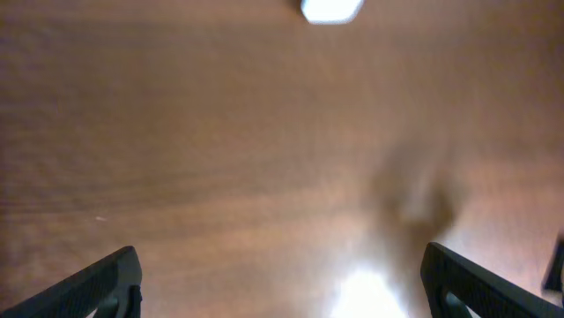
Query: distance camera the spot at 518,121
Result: Roughly 59.4 centimetres
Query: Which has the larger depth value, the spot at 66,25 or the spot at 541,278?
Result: The spot at 541,278
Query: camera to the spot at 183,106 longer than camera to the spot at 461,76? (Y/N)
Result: N
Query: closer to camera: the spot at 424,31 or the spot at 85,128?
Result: The spot at 85,128
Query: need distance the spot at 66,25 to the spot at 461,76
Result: Roughly 68.5 centimetres
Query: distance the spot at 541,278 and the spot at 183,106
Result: Roughly 74.8 centimetres
